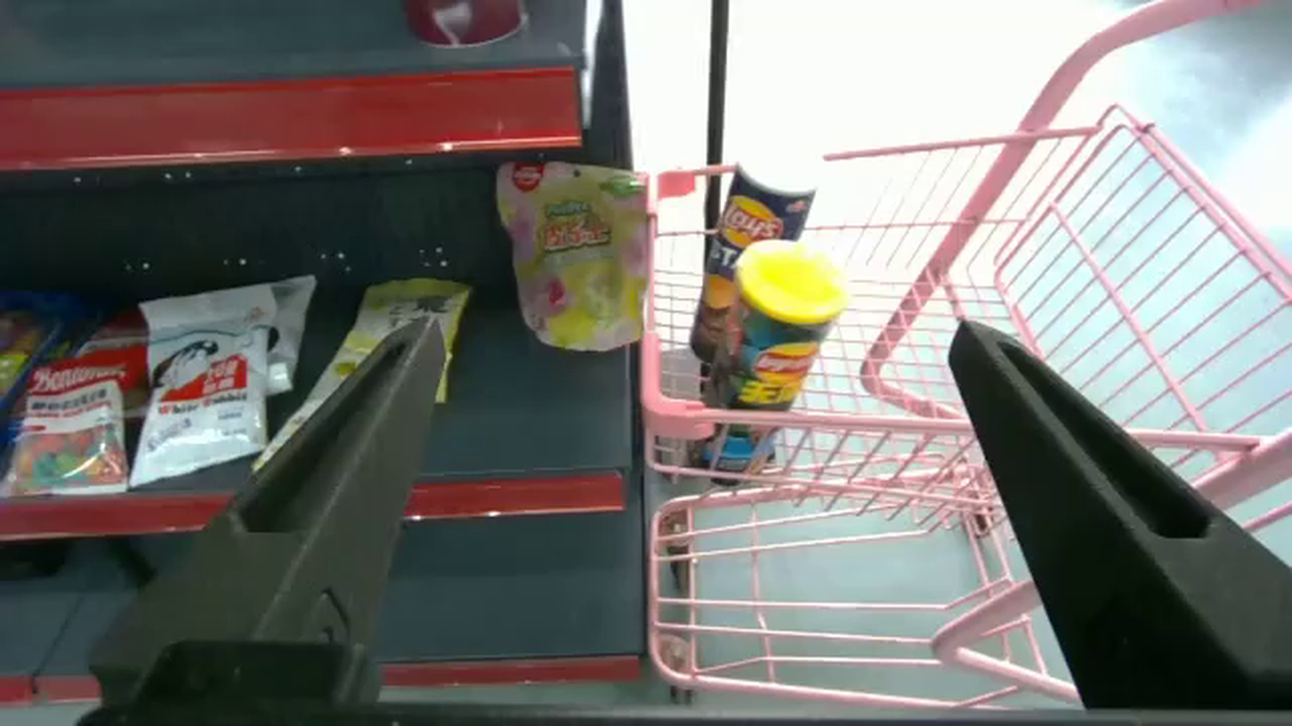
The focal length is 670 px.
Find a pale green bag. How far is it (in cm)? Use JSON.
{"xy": [576, 255], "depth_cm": 71.2}
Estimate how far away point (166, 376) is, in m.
0.705
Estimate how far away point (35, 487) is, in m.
0.668
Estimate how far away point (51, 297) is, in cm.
81.6
